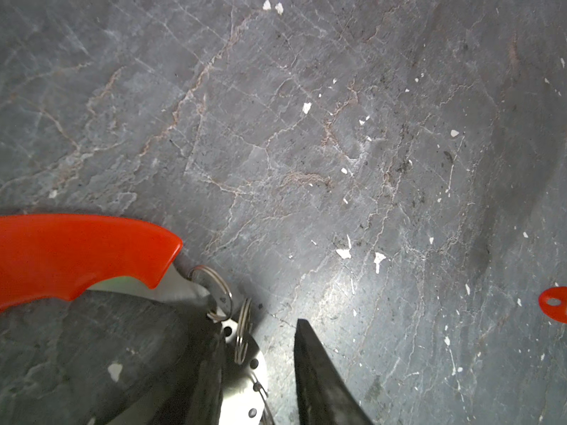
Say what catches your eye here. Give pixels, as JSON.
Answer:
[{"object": "keyring", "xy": [243, 336]}]

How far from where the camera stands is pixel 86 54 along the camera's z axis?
84 millimetres

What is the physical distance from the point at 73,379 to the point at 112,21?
0.423 feet

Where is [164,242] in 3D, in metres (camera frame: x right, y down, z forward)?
(-0.047, 0.011, 0.090)

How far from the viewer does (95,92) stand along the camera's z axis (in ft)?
0.279

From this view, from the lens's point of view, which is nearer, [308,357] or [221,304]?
[308,357]

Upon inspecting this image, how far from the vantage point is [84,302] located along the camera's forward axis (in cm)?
8.1

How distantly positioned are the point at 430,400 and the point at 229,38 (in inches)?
8.61

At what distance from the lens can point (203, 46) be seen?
0.344 feet

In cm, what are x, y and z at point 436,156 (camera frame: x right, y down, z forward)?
(10.3, -3.6, 17.2)

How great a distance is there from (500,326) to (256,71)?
0.232 metres

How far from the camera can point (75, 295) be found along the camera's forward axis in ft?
0.257

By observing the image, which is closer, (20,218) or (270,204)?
(20,218)

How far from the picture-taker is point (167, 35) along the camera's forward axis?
0.098 meters

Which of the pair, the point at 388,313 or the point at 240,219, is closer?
the point at 240,219

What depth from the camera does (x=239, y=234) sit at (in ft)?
0.355

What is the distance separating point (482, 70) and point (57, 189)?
0.290 metres

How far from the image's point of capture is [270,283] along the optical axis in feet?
0.373
